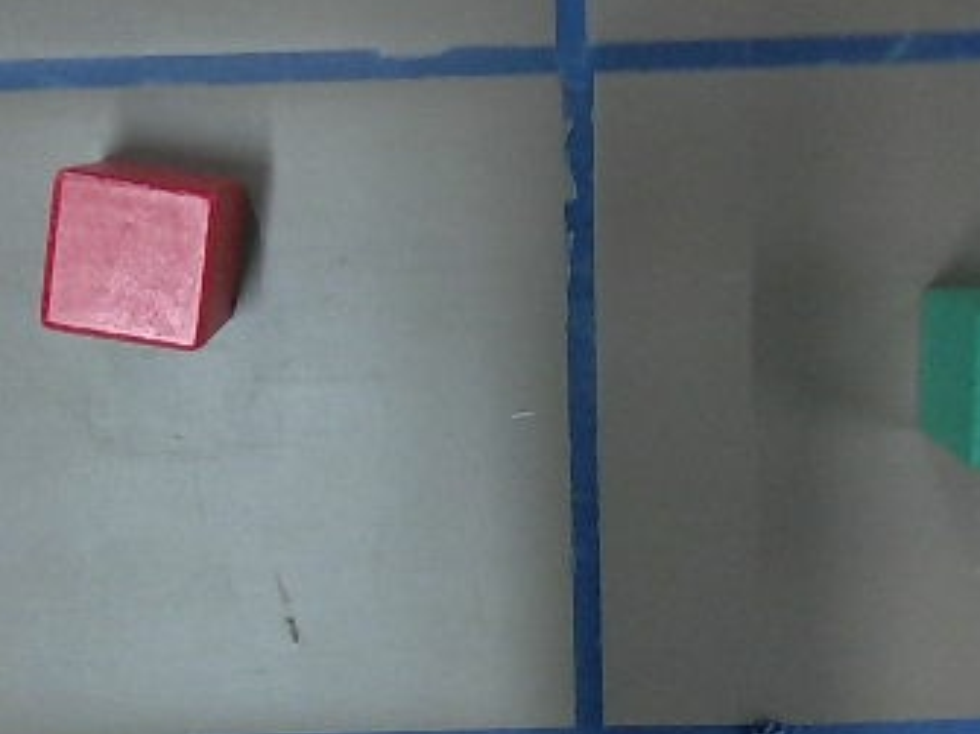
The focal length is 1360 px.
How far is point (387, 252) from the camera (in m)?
0.449
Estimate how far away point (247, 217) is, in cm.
44.8
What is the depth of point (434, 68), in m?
0.437
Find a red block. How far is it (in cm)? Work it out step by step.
Location: (147, 238)
Edge pixels: (130, 341), (157, 168)
Size in pixels = sqrt((157 - 130)**2 + (341 - 168)**2) = 175 px
True size ~ 5.2 cm
Distance = focal length * true size / size in pixels = 1360 * 5.2 / 175 = 40.4 cm
